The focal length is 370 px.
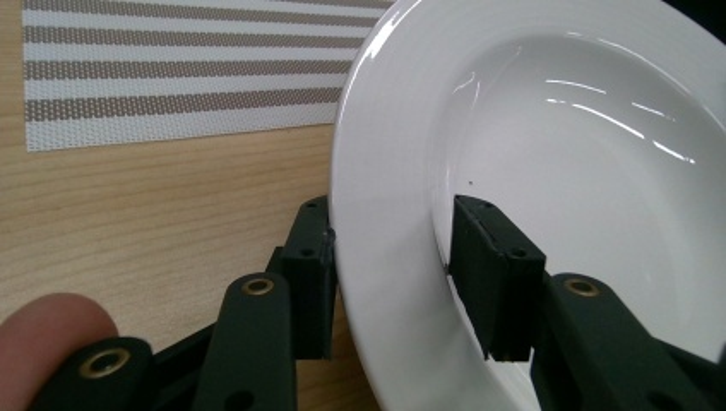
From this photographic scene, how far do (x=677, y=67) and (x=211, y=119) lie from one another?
8.20 inches

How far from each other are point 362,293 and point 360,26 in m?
0.217

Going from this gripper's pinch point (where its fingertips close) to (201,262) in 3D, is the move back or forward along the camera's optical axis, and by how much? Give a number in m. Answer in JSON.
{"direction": "forward", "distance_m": 0.020}

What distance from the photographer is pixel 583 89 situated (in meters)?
0.168

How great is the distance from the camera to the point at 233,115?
17.3 cm

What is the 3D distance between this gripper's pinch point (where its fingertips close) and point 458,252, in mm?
26

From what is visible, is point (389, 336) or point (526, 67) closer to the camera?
point (389, 336)

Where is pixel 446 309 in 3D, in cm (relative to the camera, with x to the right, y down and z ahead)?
(2.0, 2.5, 9.0)

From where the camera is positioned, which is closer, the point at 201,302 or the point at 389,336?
the point at 389,336

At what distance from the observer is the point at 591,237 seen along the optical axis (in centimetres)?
17.0

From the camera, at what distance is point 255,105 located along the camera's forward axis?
0.594 feet

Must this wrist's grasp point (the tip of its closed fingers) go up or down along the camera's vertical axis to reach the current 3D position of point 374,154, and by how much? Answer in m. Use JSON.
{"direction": "up", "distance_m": 0.020}

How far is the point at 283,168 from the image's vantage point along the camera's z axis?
6.56 inches

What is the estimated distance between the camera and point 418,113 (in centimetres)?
10.0

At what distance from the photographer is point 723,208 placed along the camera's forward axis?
0.562 feet

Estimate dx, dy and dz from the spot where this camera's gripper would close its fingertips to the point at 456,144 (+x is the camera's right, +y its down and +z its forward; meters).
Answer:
(0.023, -0.029, 0.019)

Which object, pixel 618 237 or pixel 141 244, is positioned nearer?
pixel 141 244

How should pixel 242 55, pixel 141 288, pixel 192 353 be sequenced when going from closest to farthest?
1. pixel 192 353
2. pixel 141 288
3. pixel 242 55

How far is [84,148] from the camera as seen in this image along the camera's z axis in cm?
14.1

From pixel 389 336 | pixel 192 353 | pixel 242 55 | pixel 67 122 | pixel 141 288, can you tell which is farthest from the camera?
pixel 242 55

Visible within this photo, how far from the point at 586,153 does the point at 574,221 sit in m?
0.034

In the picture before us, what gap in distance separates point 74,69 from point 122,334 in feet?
0.388

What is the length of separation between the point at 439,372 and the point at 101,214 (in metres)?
0.124

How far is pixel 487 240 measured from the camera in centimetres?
7.7

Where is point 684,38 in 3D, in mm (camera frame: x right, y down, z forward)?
(144, -75, 165)

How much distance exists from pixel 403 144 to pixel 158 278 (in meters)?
0.094

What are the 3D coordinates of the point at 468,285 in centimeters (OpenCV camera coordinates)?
(2.4, 1.8, 8.6)
